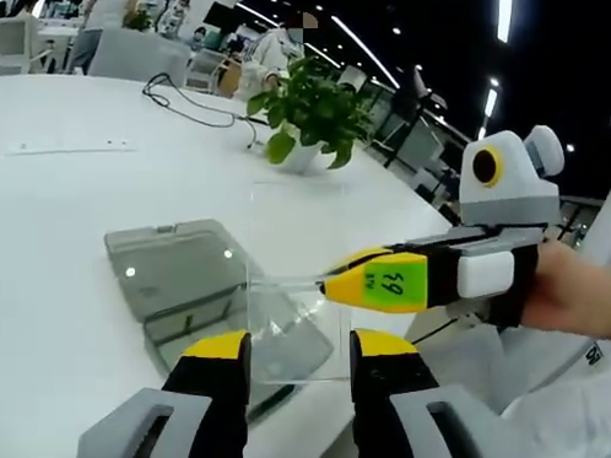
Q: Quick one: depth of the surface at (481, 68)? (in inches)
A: 109.2 inches
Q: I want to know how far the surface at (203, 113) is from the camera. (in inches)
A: 30.7 inches
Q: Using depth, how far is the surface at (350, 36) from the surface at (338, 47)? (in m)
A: 0.557 metres
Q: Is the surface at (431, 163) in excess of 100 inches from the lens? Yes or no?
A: yes
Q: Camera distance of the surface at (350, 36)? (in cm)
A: 404.9 centimetres
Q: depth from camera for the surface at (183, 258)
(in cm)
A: 27.9 centimetres
